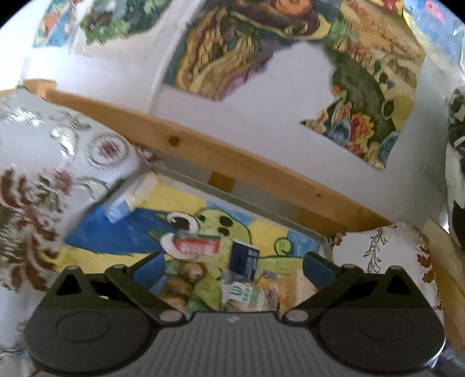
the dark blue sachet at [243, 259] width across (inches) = 1.7
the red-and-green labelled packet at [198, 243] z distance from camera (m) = 0.288
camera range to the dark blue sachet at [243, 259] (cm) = 31.2
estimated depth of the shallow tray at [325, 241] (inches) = 14.8
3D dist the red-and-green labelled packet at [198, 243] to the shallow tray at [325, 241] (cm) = 24.0
